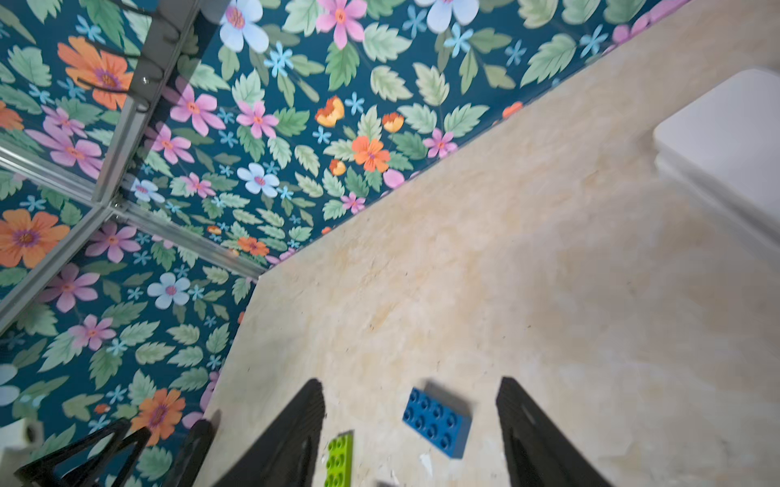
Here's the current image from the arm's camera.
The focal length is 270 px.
Which way to the lime-green brick near <339, 447> from the tool tip, left or right? left
Relative to the gripper, is the blue brick near <443, 427> on the left? (Y/N) N.
Looking at this wrist-camera photo, should the end effector go up or down to be pointed right at the lime-green brick near <339, 447>? down
If the hand keeps moving straight where it points, how far until the fingertips are level with the lime-green brick near <339, 447>, in mm? Leave out the unit. 122
